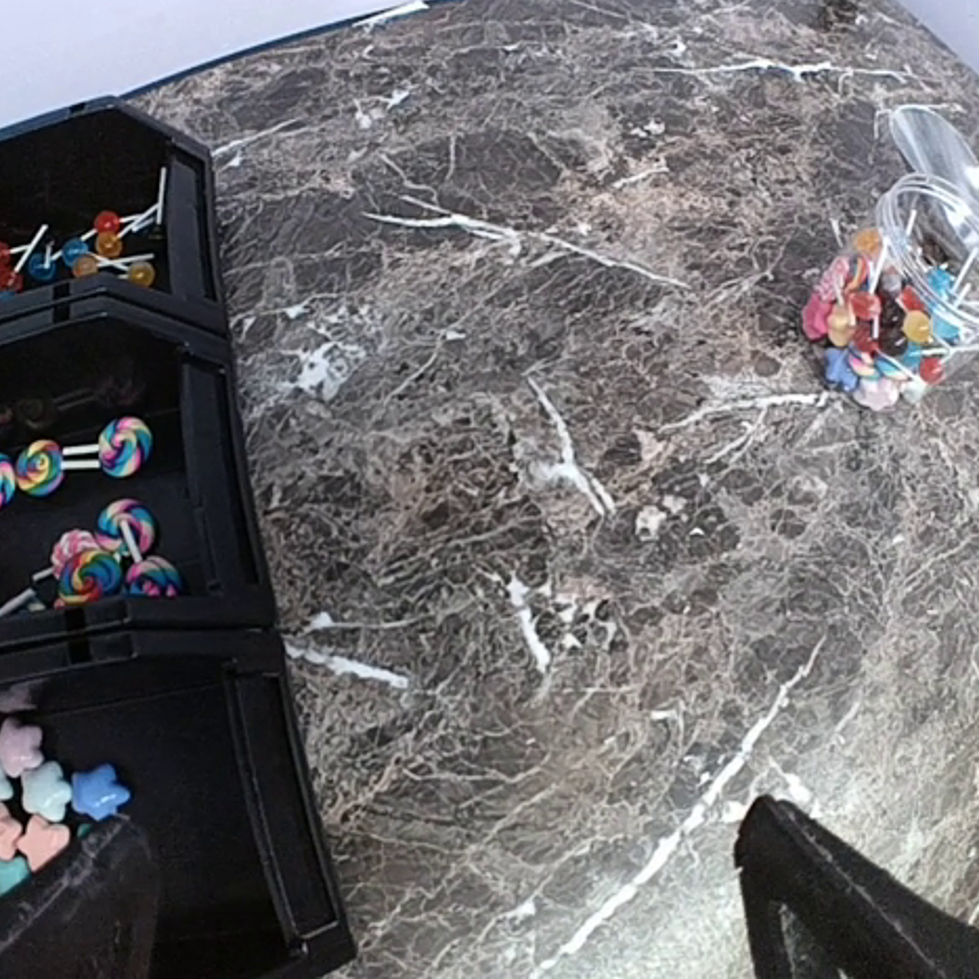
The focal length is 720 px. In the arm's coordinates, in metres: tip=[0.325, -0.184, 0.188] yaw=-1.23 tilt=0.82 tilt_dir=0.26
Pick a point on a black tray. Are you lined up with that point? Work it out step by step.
Black tray: pixel (154, 370)
Going straight down, the gripper lands at: (408, 802)
Offset right in the picture ≈ -0.104 m
Offset up in the picture ≈ 0.163 m
Picture right, in the arm's axes = (cos(yaw), sin(yaw)) = (cos(-1.23), sin(-1.23)) = (0.334, -0.942)
Picture up, in the arm's axes = (-sin(yaw), cos(yaw)) = (0.942, 0.334)
Move = offset right × picture right + offset up × picture up = -0.104 × (0.334, -0.942) + 0.163 × (0.942, 0.334) = (0.119, 0.152) m
Goal = tip + move = (0.325, -0.184) + (0.119, 0.152) = (0.444, -0.032) m
Distance to move = √(0.119² + 0.152²) = 0.193 m
Lined up (within 0.02 m)? 0.193 ≥ 0.02, so no
